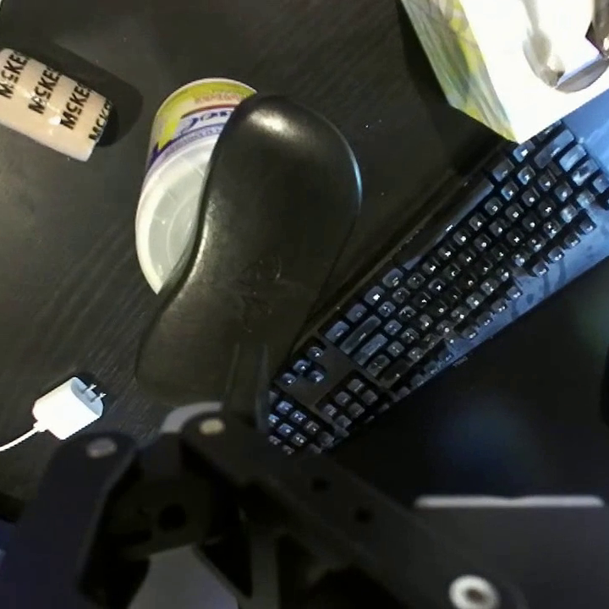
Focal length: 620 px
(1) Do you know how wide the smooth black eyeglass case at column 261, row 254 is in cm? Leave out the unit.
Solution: 6.3
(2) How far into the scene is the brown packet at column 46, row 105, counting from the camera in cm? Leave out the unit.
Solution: 42.8
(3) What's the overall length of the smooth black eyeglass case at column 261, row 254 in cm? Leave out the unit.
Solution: 15.6
